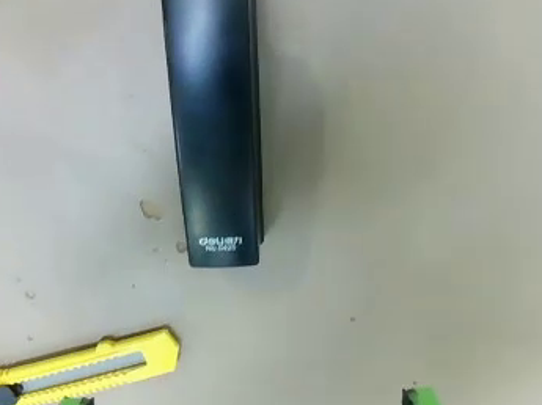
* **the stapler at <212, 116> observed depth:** 18.8 cm.
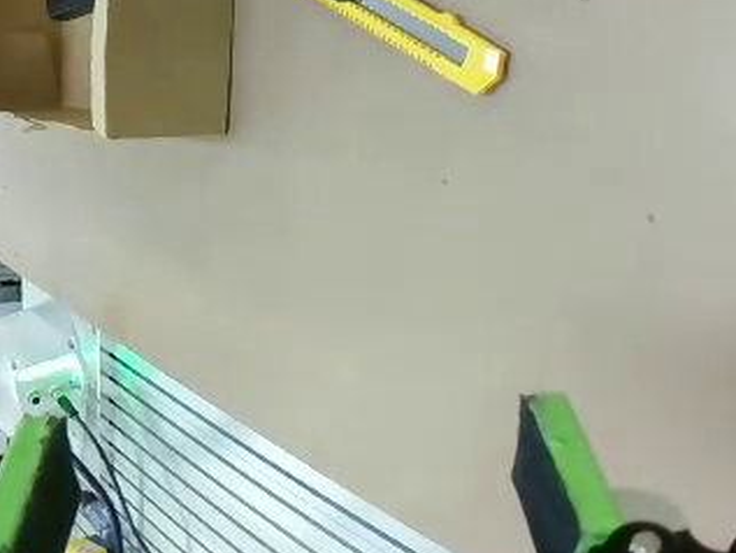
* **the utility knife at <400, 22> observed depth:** 37.8 cm.
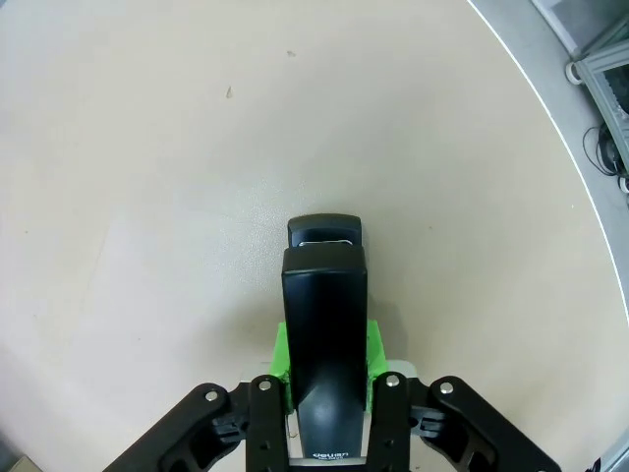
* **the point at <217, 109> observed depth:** 15.1 cm.
